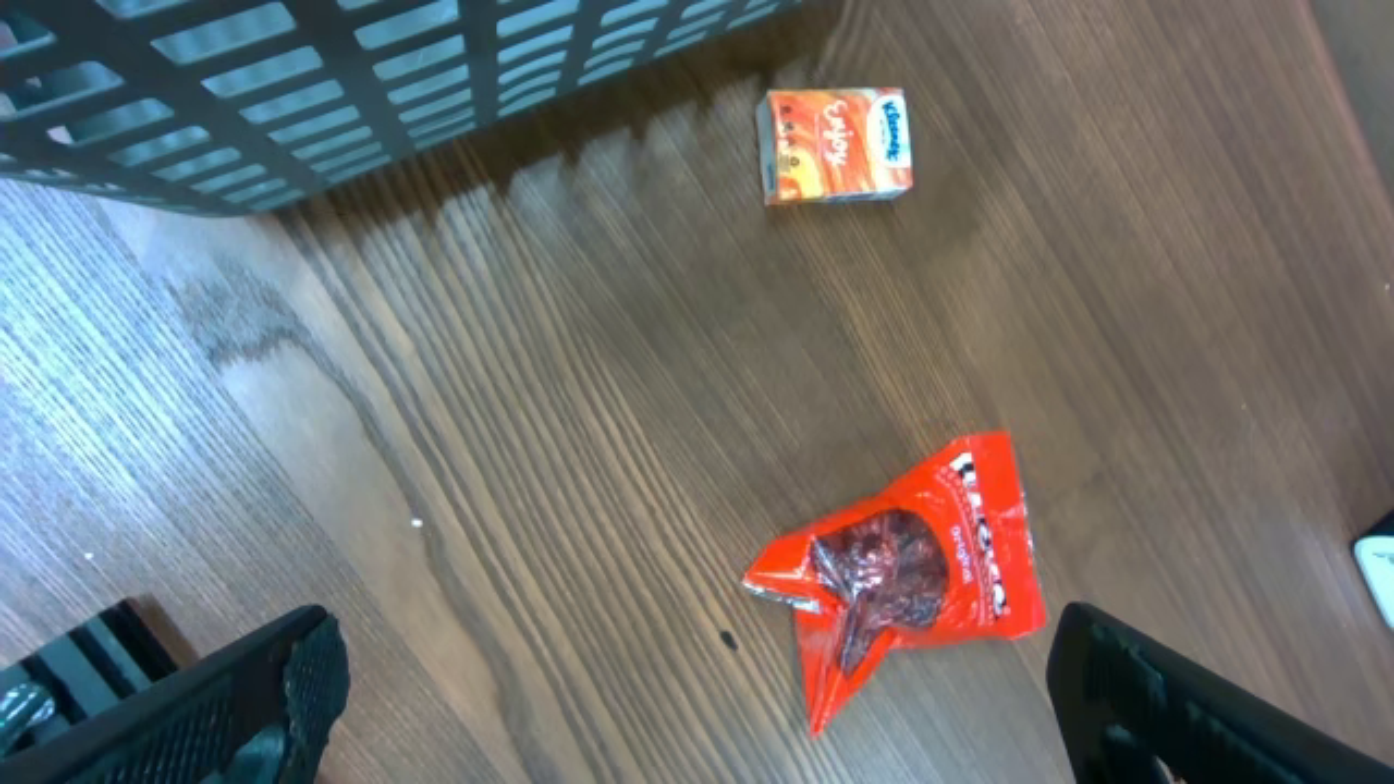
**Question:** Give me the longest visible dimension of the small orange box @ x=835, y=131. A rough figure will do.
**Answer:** It comes to about 3 inches.

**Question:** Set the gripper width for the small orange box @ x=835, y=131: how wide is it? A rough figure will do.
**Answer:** 2 inches

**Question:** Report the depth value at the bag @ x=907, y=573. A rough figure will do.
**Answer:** 13 inches, roughly.

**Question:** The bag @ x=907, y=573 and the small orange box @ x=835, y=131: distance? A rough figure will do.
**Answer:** Straight line: 9 inches.

